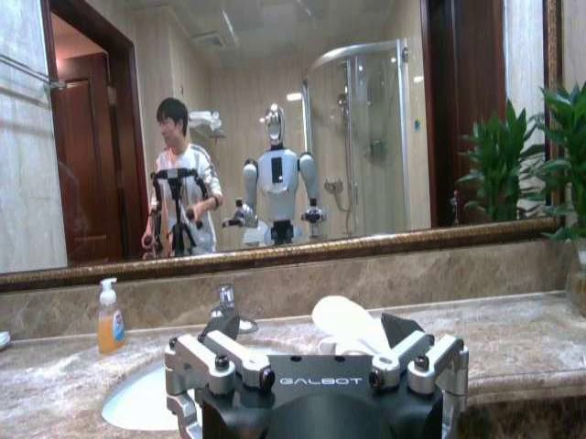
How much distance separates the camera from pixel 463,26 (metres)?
1.75 m.

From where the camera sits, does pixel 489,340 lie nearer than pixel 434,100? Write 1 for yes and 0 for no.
1

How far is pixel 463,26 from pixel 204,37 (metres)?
2.20 m.

